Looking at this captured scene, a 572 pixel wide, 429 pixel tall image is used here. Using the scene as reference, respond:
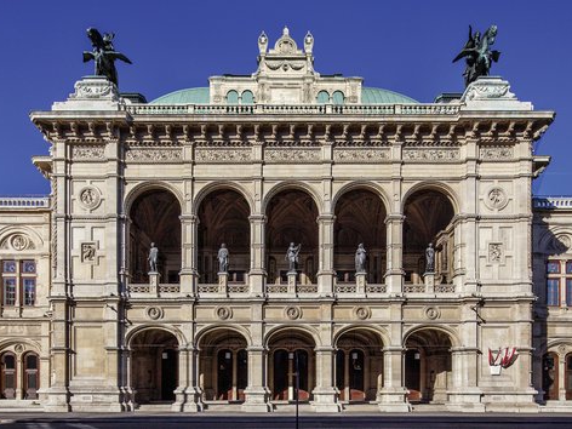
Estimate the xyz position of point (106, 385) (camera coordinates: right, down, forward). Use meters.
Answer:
(-9.41, 8.97, 42.04)

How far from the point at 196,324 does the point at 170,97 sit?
67.7 feet

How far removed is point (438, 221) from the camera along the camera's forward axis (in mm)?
51147

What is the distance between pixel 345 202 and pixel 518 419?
1914 centimetres

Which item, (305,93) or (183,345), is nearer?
(183,345)

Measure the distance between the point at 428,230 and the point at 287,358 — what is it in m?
12.4

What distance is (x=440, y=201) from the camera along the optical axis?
1956 inches

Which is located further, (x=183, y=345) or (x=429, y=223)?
(x=429, y=223)

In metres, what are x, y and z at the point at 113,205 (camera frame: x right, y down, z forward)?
(-9.18, -0.48, 42.73)

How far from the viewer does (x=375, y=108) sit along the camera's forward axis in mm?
44058

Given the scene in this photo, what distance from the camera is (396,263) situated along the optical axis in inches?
1697

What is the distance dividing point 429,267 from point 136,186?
1642 cm

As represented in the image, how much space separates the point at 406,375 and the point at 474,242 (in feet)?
35.8

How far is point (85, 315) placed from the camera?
1681 inches

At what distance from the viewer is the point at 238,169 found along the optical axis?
43.6 m

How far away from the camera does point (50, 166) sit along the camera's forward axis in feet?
166

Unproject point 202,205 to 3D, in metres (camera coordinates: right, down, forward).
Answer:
(-5.24, -0.58, 50.73)

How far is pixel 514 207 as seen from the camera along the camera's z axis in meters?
42.9

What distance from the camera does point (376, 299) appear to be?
141 feet

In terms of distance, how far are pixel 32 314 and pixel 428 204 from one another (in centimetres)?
2543
